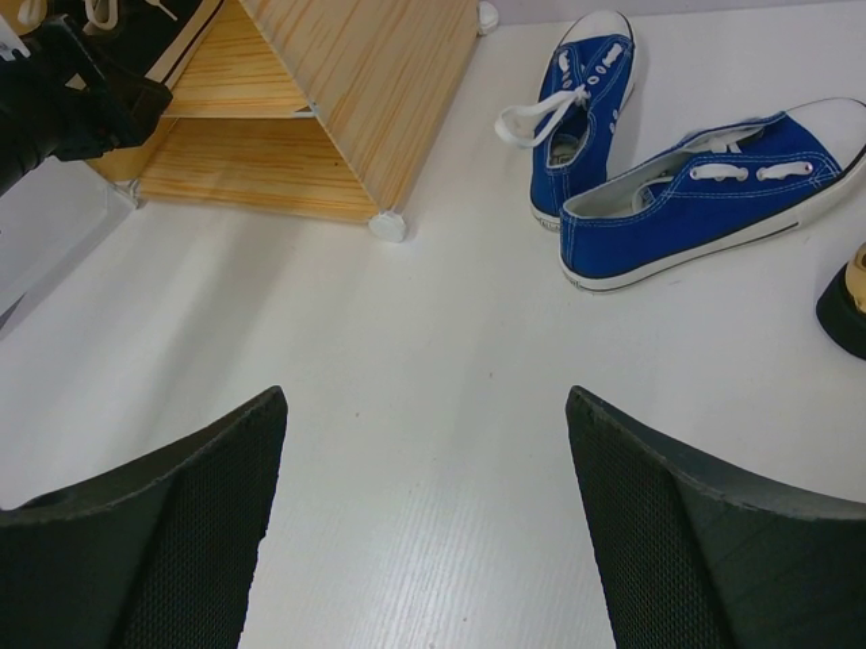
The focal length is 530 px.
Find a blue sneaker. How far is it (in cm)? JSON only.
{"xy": [747, 181], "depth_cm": 38.7}
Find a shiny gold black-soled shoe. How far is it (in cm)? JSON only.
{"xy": [840, 310], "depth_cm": 34.5}
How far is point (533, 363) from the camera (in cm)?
42.7
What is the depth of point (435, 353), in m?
0.46
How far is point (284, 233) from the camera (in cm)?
58.7
